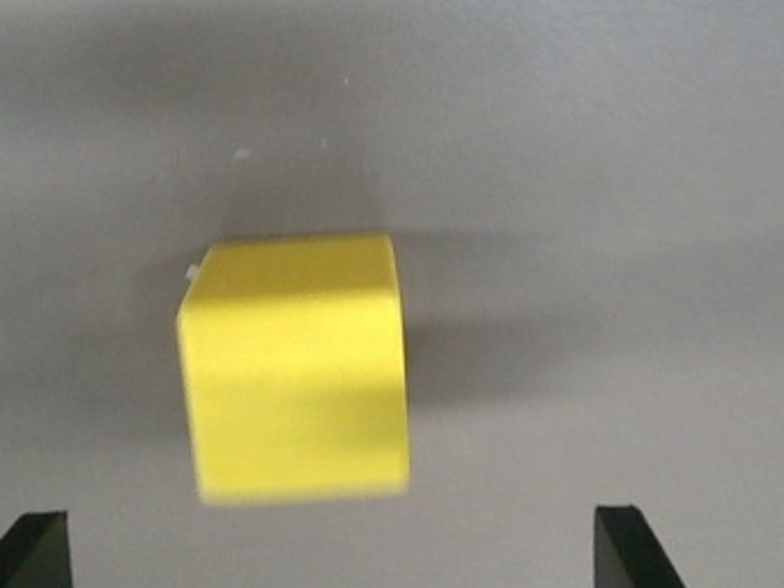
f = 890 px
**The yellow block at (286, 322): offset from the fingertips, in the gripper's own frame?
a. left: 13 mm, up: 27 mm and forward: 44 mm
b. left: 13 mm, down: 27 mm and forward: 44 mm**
a

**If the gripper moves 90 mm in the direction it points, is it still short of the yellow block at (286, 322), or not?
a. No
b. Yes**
a

